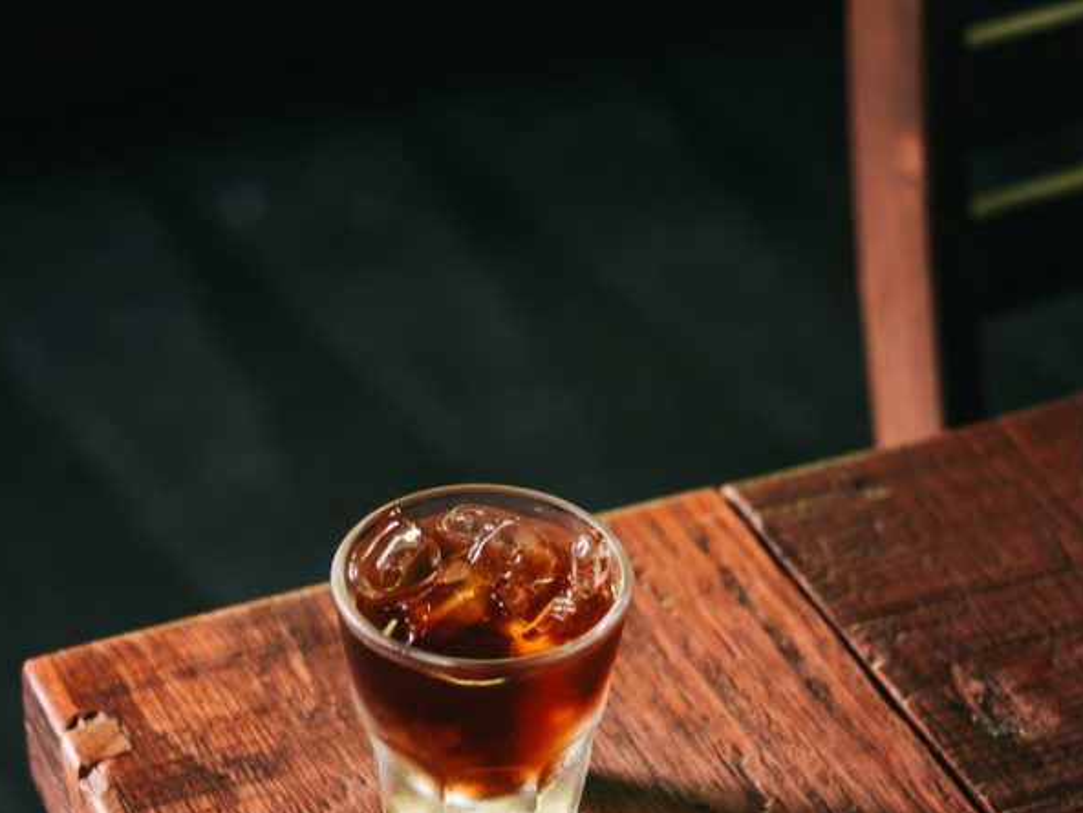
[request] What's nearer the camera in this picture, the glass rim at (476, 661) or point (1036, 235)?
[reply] glass rim at (476, 661)
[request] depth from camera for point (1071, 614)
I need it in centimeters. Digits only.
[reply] 86.6
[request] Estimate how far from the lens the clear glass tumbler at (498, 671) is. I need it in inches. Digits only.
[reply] 29.3
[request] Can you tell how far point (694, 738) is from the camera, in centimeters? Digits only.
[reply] 82.5
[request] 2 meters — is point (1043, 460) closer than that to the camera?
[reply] Yes.
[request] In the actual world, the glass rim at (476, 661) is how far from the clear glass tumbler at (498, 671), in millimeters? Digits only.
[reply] 7
